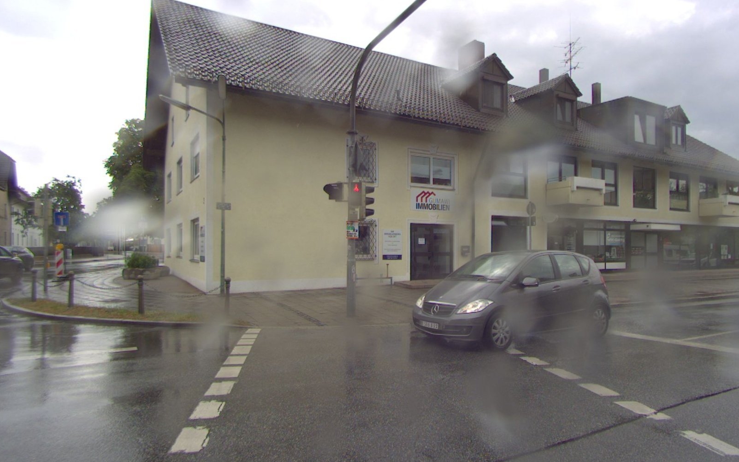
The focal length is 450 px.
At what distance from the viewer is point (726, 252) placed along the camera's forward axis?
104 feet

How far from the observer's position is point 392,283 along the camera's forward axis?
1660cm

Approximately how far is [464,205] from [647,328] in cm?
1051

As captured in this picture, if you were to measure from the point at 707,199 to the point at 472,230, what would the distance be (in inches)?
708

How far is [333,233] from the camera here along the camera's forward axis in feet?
52.3

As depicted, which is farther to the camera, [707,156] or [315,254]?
[707,156]

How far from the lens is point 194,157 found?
1680 cm

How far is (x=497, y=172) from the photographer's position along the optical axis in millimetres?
20150

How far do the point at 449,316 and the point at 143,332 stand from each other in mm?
21025

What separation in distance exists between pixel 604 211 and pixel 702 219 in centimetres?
994

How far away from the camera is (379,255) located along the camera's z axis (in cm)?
1685

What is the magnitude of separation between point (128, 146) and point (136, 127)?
2.10 meters

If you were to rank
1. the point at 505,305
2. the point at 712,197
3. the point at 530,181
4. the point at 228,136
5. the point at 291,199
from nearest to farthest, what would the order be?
1. the point at 505,305
2. the point at 228,136
3. the point at 291,199
4. the point at 530,181
5. the point at 712,197

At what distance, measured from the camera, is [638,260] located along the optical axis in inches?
978

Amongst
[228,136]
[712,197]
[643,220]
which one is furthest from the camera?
[712,197]

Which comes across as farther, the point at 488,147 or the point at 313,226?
the point at 488,147

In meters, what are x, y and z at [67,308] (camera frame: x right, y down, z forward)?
(-7.20, 1.76, 10.74)

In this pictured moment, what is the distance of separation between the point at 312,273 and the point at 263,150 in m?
4.24

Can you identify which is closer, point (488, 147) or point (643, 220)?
point (488, 147)

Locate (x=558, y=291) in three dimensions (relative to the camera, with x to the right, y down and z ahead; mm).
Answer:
(3213, 997, 7741)

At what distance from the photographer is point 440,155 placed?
18438 mm

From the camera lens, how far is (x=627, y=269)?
23.2 metres

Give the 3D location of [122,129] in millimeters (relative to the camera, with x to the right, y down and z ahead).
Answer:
(-16896, -6665, 31114)
